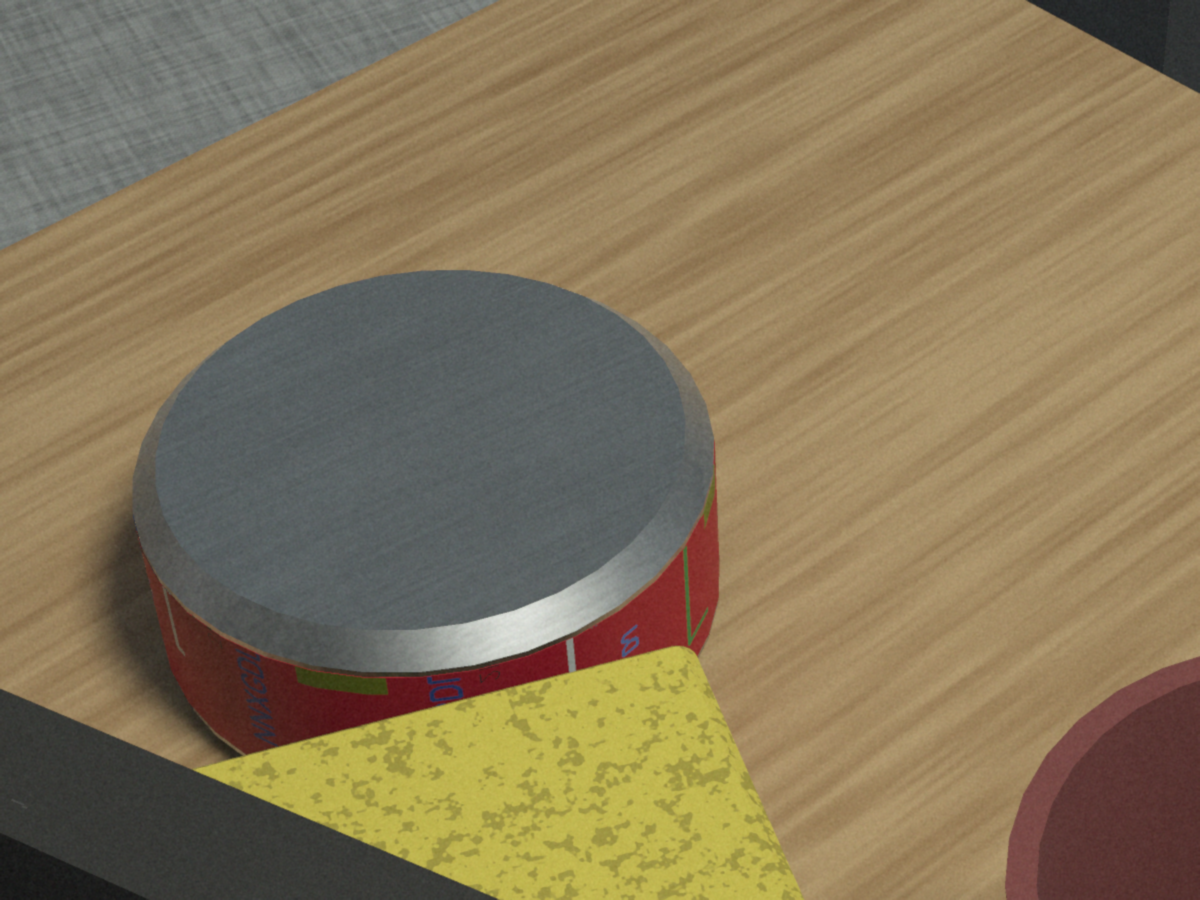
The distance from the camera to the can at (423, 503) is 14.8 inches.
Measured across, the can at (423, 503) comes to 3.3 inches.
